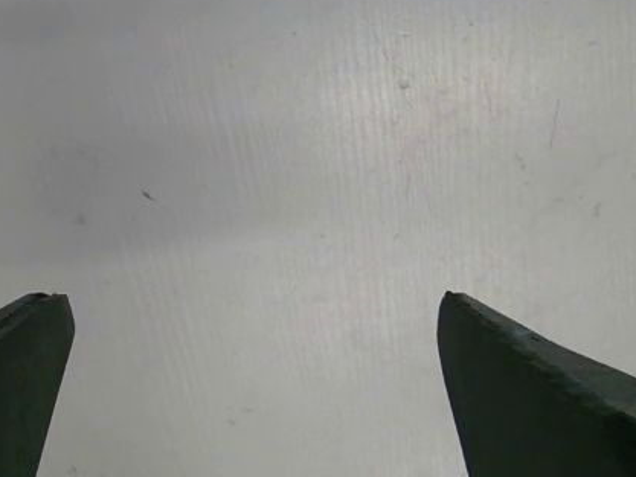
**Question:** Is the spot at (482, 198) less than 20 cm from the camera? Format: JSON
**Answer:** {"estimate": false}

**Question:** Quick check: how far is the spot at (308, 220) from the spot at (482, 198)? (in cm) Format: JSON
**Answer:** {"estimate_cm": 9}

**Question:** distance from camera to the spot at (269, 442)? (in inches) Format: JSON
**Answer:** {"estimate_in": 15}

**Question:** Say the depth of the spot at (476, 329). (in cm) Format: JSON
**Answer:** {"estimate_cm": 13}

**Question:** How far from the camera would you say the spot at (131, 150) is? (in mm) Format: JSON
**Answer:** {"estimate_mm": 314}

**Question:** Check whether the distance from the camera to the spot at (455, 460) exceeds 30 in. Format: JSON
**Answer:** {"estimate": false}

